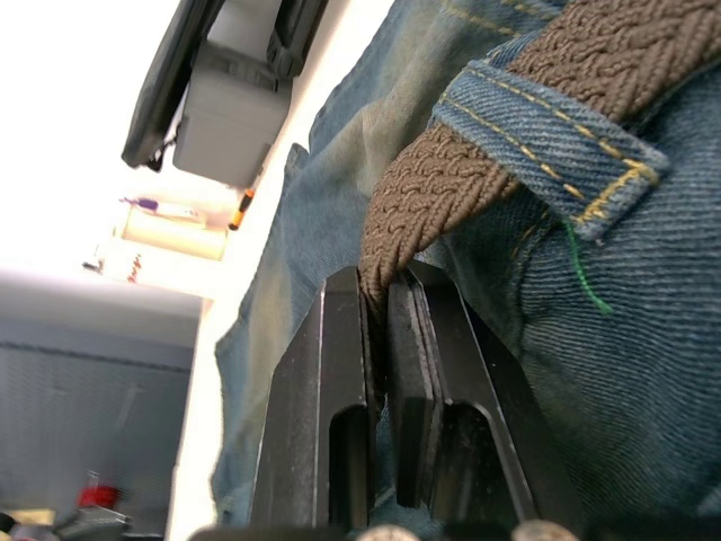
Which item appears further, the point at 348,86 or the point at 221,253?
the point at 221,253

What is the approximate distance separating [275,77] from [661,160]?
0.58 meters

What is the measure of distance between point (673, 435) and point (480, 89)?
0.06 meters

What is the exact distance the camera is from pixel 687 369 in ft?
0.20

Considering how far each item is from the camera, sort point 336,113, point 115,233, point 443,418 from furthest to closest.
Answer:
point 115,233
point 336,113
point 443,418

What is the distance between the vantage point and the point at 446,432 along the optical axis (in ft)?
0.20

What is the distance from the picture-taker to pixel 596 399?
0.08 meters

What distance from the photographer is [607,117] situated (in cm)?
6.3

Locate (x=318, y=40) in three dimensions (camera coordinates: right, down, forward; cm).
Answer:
(-4.6, -26.0, 50.6)

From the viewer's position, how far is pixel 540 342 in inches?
3.46

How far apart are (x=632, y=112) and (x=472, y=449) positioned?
0.05 m

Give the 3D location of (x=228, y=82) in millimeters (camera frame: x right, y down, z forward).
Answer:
(-159, -225, 538)

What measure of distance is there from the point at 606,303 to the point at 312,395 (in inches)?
1.97

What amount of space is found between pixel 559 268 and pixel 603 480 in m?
0.04

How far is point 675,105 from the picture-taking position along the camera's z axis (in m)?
0.06

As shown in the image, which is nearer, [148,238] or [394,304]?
[394,304]

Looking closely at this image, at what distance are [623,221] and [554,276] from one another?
1.7 cm

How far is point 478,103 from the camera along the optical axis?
0.251 ft

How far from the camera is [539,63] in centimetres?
7.3

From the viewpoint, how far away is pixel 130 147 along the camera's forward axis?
599 mm

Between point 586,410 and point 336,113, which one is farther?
point 336,113

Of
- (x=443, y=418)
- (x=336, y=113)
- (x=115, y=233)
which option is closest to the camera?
(x=443, y=418)

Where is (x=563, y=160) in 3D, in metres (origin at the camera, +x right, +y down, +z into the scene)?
(0.030, -0.015, 0.064)
